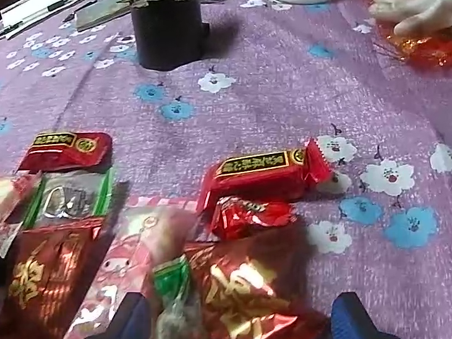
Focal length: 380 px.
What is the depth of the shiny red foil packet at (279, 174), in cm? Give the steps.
Real span ≈ 6.3 cm
Endpoints: (201, 192), (328, 164)
Span in the image = √((328 − 201)² + (192 − 164)²) = 130 px
Distance from the camera = focal length × real span / span in the image = 380 × 6.3 / 130 = 18.4 cm
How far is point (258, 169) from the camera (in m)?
0.182
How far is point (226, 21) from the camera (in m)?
0.314
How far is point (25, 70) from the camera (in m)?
0.363
